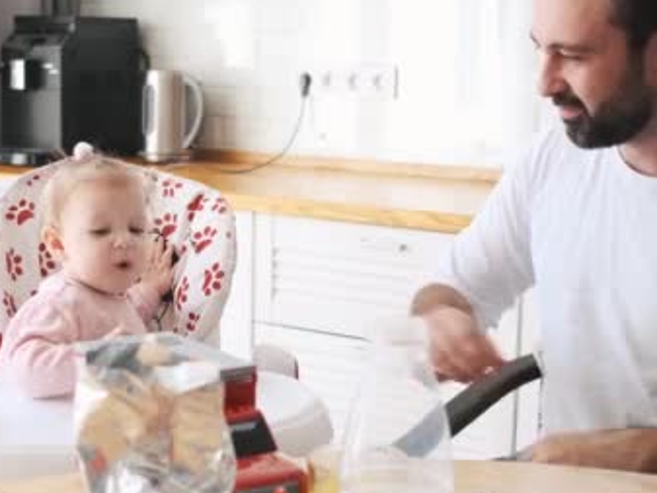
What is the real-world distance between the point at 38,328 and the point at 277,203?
1.12 m

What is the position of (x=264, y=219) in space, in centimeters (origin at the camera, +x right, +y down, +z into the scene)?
(-15, -6, 284)

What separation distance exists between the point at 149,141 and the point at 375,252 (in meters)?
1.01

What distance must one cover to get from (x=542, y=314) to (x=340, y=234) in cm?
96

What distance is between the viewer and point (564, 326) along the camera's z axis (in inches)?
70.7

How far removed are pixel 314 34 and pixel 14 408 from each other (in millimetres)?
2004

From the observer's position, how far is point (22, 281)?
6.52 feet

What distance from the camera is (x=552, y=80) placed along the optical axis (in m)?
1.73

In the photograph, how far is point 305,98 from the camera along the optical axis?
3.44 meters

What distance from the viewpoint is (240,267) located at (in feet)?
9.53

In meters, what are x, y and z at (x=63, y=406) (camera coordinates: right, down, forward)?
(-0.35, 0.21, 1.62)

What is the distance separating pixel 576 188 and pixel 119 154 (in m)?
2.02

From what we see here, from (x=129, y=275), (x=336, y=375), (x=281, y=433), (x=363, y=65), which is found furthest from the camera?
(x=363, y=65)

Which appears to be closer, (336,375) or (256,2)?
(336,375)

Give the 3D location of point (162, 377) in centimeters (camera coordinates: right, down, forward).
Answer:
(-12, 10, 90)

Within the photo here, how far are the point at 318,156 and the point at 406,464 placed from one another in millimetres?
2281

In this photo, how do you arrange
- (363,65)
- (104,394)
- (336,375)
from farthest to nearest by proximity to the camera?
1. (363,65)
2. (336,375)
3. (104,394)

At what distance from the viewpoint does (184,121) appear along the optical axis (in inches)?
139

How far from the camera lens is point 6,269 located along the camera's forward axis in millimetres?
1966

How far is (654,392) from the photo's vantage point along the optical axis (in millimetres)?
1720

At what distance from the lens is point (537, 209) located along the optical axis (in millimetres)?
1865

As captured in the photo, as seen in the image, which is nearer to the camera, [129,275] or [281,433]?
[281,433]

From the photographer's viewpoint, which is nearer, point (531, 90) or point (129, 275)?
point (129, 275)
